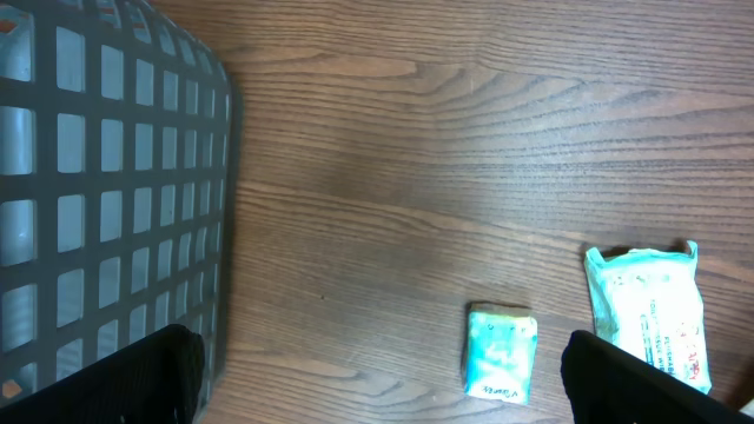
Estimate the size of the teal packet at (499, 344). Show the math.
Real span ≈ 7.6 cm
Endpoints: (493, 399), (505, 306)
Span in pixels = √((505 − 493)² + (399 − 306)²) = 94 px
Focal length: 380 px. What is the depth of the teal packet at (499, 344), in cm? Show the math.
Distance = focal length × real span / span in pixels = 380 × 7.6 / 94 = 30.7 cm
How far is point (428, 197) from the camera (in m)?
0.33
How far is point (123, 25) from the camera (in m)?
0.19
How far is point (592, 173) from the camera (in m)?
0.30
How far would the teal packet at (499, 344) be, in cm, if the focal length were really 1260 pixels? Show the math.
Distance = focal length × real span / span in pixels = 1260 × 7.6 / 94 = 101.9 cm
